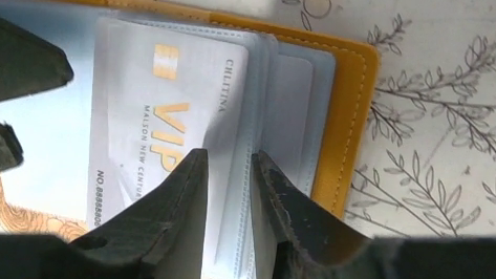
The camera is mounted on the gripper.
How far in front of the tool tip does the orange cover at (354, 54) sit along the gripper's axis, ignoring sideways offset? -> ~18 millimetres
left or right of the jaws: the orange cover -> right
